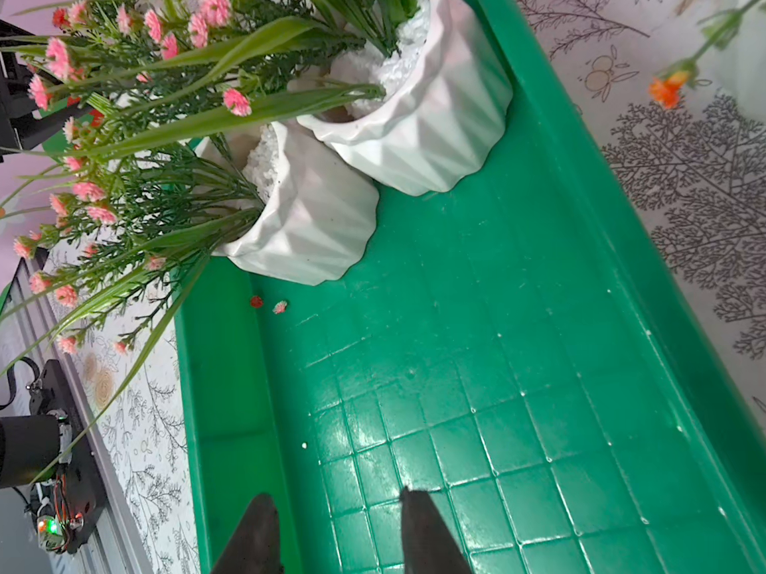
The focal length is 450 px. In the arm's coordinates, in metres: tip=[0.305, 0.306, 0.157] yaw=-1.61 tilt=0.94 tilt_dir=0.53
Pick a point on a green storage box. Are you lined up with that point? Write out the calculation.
Green storage box: pixel (500, 371)
Where the gripper would land if lowered vertically: (522, 462)
Gap right in the image ≈ -0.007 m
Gap up in the image ≈ 0.039 m
Image right, in the arm's axes = (cos(yaw), sin(yaw)) = (cos(-1.61), sin(-1.61)) = (-0.039, -0.999)
Image up, in the arm's axes = (-sin(yaw), cos(yaw)) = (0.999, -0.039)
Move = gap right × image right + gap up × image up = -0.007 × (-0.039, -0.999) + 0.039 × (0.999, -0.039) = (0.039, 0.005) m
New position = tip + move = (0.305, 0.306) + (0.039, 0.005) = (0.344, 0.311) m
Length of the move = √(0.039² + 0.005²) = 0.039 m
Lined up (within 0.02 m)? 0.039 ≥ 0.02, so no
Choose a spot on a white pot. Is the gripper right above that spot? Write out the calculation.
White pot: pixel (425, 141)
Where the gripper would land if lowered vertically: (522, 462)
Gap right in the image ≈ -0.013 m
Gap up in the image ≈ 0.131 m
Image right, in the arm's axes = (cos(yaw), sin(yaw)) = (cos(-1.61), sin(-1.61)) = (-0.039, -0.999)
Image up, in the arm's axes = (-sin(yaw), cos(yaw)) = (0.999, -0.039)
Move = gap right × image right + gap up × image up = -0.013 × (-0.039, -0.999) + 0.131 × (0.999, -0.039) = (0.131, 0.008) m
New position = tip + move = (0.305, 0.306) + (0.131, 0.008) = (0.436, 0.314) m
Length of the move = √(0.131² + 0.008²) = 0.131 m
Lined up (within 0.02 m)? 0.131 ≥ 0.02, so no
